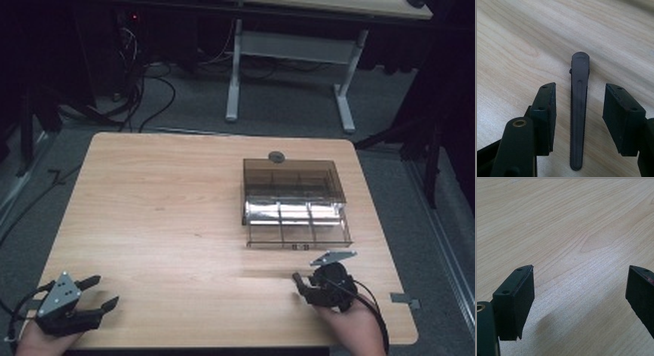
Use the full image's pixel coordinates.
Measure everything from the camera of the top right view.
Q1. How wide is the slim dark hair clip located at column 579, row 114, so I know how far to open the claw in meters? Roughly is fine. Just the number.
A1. 0.01

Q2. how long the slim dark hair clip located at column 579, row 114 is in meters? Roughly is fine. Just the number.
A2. 0.08

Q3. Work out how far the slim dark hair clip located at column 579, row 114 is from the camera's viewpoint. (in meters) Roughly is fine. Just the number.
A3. 0.11

